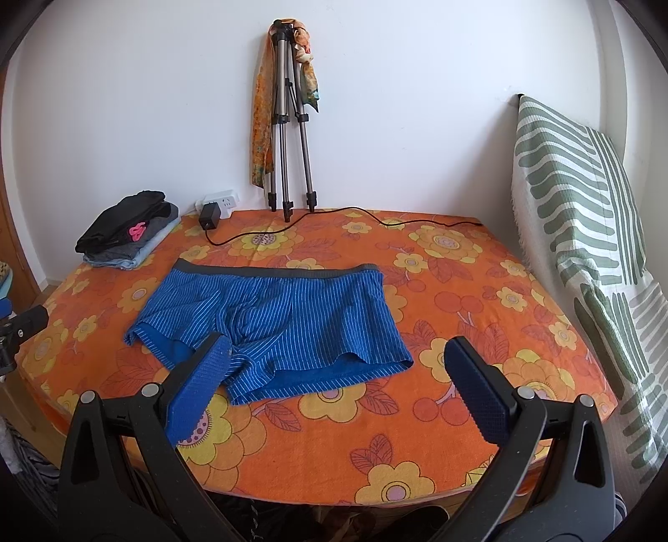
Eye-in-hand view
Looking at point 194,304 and point 330,234, the camera sits closer to point 194,304.
The camera is separated from point 460,177 by 636 millimetres.
Between point 525,232 and point 330,234, the distance is 469 millimetres.
From the viewpoint, point 525,232 is farther than point 367,323 by approximately 156 millimetres.
